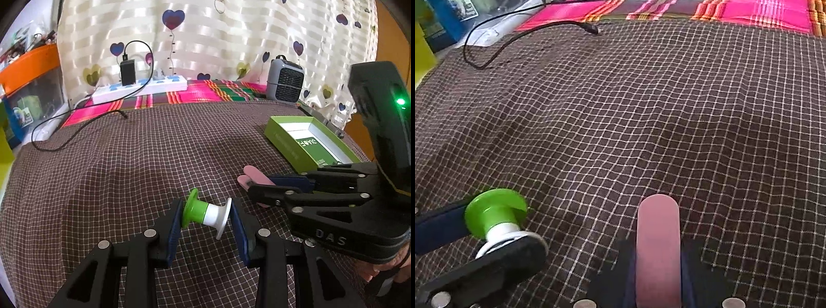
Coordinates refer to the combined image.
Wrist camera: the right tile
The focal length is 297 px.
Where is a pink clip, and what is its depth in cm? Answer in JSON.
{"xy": [657, 248], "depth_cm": 11.5}
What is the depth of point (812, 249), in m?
0.12
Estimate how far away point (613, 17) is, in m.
0.31
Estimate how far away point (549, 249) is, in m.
0.15
